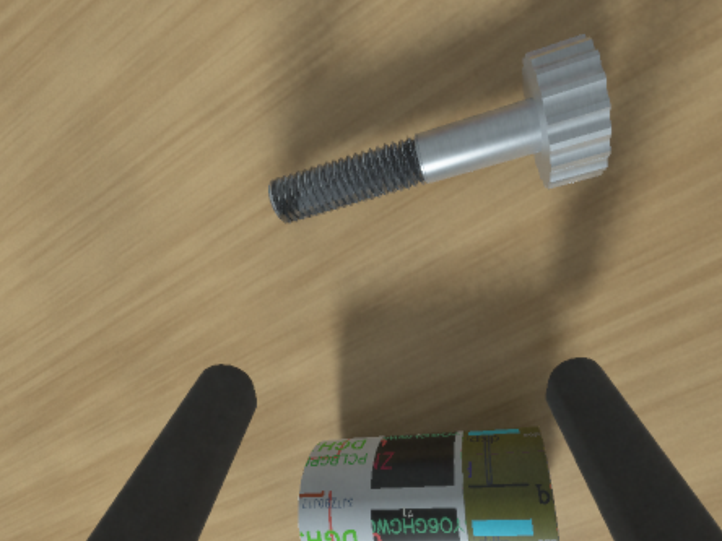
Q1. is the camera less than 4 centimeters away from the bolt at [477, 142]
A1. no

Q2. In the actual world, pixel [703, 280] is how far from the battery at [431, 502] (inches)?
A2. 3.4 inches

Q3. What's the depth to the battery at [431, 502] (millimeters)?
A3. 91 millimeters

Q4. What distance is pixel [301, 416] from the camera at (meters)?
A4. 0.134 meters

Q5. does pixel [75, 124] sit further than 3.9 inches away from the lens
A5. yes

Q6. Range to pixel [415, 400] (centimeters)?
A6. 12.3 centimeters

